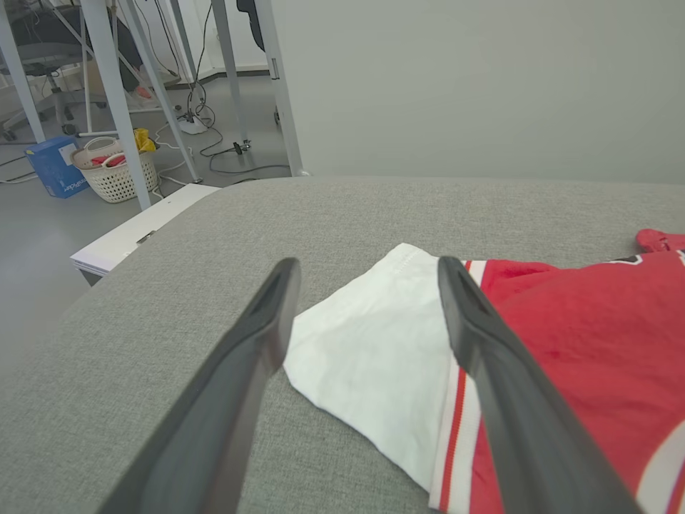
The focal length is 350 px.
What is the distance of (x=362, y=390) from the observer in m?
0.190

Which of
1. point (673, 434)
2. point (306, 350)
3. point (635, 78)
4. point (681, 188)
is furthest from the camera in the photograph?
point (635, 78)

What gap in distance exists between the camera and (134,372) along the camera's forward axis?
22.9 centimetres

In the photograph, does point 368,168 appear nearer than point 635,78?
No

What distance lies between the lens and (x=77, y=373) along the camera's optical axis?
237mm

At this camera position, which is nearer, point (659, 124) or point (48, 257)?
point (659, 124)

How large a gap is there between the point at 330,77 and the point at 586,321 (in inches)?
21.98

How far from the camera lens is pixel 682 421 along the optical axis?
14.5cm

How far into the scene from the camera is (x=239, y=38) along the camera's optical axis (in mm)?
2621

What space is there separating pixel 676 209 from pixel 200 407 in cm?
39.8

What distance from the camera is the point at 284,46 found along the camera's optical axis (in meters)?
0.577

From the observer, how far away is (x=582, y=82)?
47.4 cm

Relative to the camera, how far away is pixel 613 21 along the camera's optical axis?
0.420 meters

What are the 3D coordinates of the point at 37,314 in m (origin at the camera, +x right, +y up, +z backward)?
(-0.777, -0.147, -0.888)

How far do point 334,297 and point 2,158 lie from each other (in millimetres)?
2655

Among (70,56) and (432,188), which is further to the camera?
(70,56)

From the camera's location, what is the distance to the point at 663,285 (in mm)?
171

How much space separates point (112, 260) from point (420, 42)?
68.2 cm

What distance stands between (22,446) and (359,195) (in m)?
0.320

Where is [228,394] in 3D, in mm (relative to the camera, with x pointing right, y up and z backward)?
(-21, -26, -67)

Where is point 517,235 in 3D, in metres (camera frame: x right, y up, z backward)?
(0.143, 0.017, -0.277)

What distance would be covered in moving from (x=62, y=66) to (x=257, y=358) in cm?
279.1

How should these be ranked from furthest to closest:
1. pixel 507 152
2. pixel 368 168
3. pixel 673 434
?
pixel 368 168, pixel 507 152, pixel 673 434
